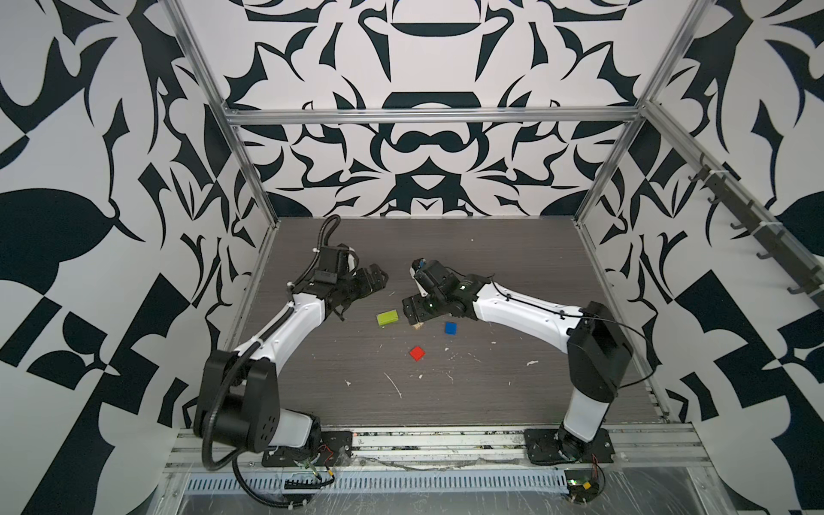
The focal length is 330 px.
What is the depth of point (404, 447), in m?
0.761
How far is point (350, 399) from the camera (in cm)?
84.1
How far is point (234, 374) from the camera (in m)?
0.413
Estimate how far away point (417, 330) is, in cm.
94.6
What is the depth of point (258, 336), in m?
0.492
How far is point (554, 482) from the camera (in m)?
0.713
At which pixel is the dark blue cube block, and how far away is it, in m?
(452, 328), 0.949 m
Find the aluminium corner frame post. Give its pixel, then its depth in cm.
(262, 191), 116.8 cm
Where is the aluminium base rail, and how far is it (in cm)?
(381, 448), 76.5 cm
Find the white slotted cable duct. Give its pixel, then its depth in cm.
(478, 480), 71.6 cm
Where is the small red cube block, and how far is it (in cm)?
(417, 353), 89.6 cm
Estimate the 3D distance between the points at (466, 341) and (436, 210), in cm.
53.1
